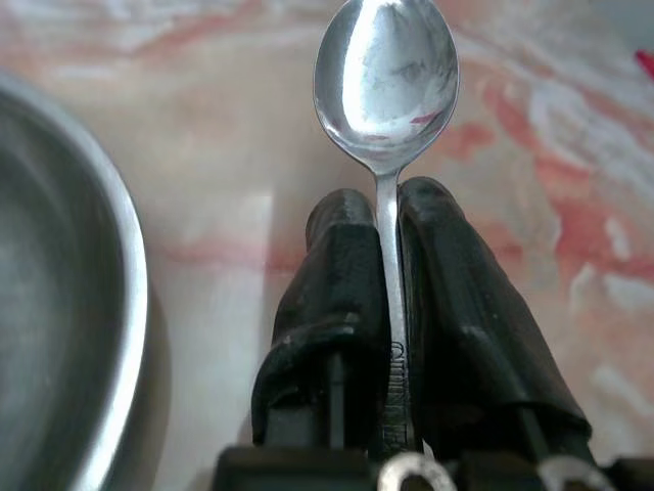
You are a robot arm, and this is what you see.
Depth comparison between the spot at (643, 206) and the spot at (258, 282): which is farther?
The spot at (643, 206)
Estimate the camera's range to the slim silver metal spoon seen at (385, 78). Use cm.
~11 cm
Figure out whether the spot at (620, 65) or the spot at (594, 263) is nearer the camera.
The spot at (594, 263)
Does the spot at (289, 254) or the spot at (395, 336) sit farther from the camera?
The spot at (289, 254)
